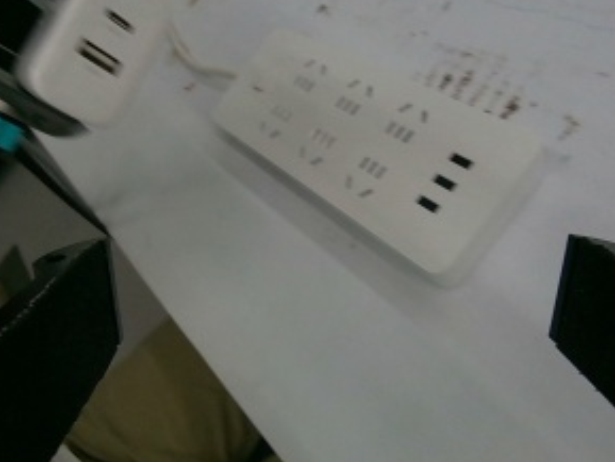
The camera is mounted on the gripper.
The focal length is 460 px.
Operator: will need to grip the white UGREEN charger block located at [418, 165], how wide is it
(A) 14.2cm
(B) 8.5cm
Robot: (B)
